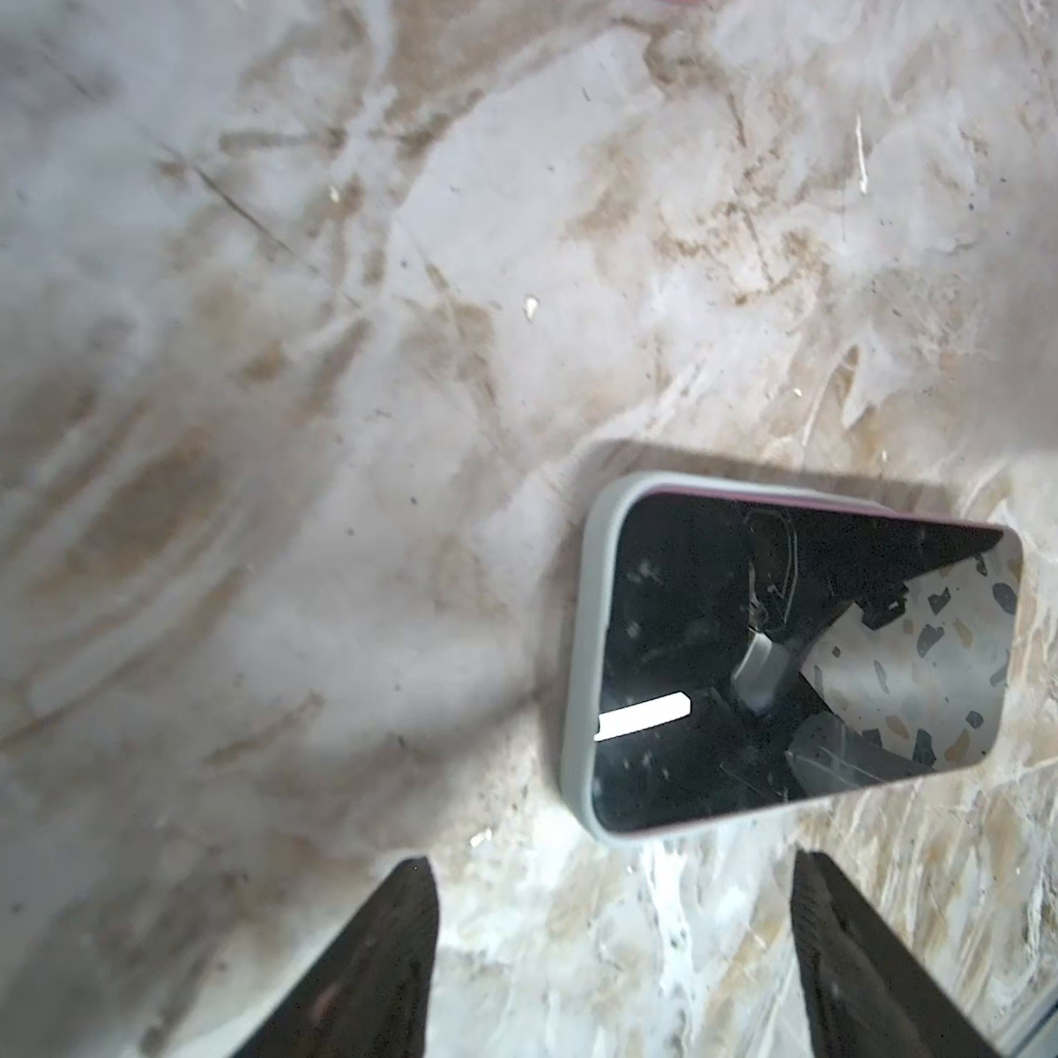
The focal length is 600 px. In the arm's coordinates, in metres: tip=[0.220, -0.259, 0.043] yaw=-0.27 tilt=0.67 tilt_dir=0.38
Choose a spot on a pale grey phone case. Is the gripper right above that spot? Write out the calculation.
Pale grey phone case: pixel (590, 644)
Going straight down, the gripper lands at: (519, 803)
Gap right in the image ≈ 0.012 m
Gap up in the image ≈ 0.031 m
Image right, in the arm's axes = (cos(yaw), sin(yaw)) = (cos(-0.27), sin(-0.27)) = (0.964, -0.267)
Image up, in the arm's axes = (-sin(yaw), cos(yaw)) = (0.267, 0.964)
Move = gap right · image right + gap up · image up = 0.012 · (0.964, -0.267) + 0.031 · (0.267, 0.964) = (0.020, 0.027) m
Goal = tip + move = (0.220, -0.259) + (0.020, 0.027) = (0.240, -0.232) m
Length of the move = √(0.020² + 0.027²) = 0.034 m
Lined up (within 0.02 m)? 0.034 ≥ 0.02, so no
